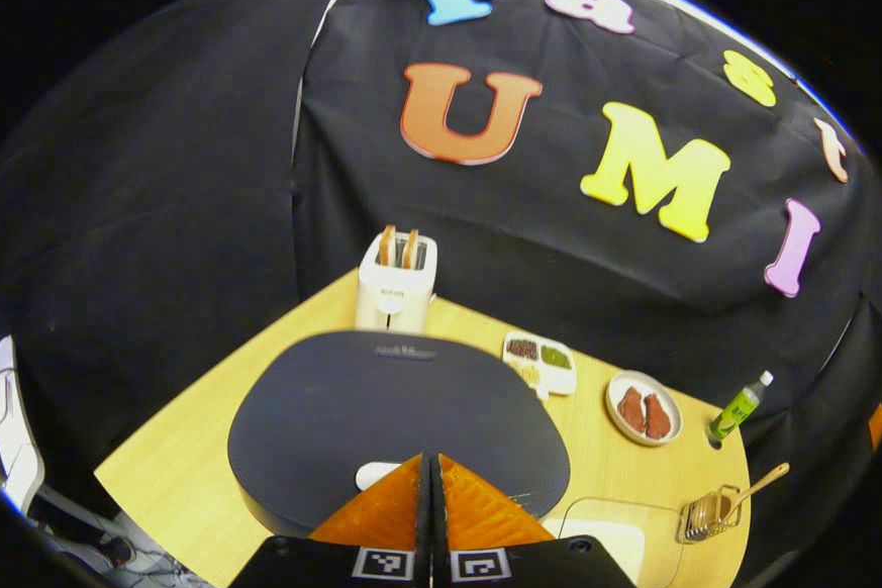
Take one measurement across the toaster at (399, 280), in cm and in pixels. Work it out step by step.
True span: about 11.0 cm
Opposite edges: (357, 276), (434, 284)
Span in pixels = sqrt((434 - 357)^2 + (284 - 276)^2) = 77 px
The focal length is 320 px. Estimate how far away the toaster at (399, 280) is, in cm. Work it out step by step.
Distance = focal length * true span / span in pixels = 320 * 11.0 / 77 = 45.7 cm
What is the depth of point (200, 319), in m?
0.68
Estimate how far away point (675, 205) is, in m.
0.53
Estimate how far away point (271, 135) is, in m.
0.57
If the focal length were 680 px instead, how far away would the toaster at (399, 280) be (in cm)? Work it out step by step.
Distance = focal length * true span / span in pixels = 680 * 11.0 / 77 = 97.1 cm
